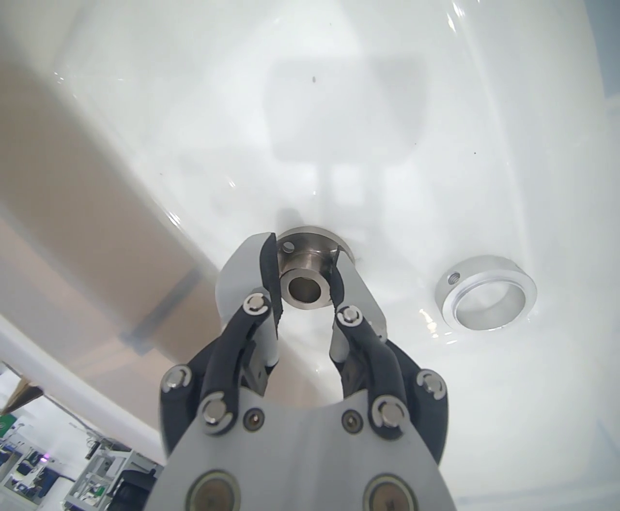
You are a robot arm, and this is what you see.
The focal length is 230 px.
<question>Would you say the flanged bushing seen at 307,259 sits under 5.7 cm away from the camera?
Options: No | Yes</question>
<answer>No</answer>
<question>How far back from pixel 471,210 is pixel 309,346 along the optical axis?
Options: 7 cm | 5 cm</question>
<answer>7 cm</answer>
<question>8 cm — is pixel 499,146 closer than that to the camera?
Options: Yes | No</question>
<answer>No</answer>
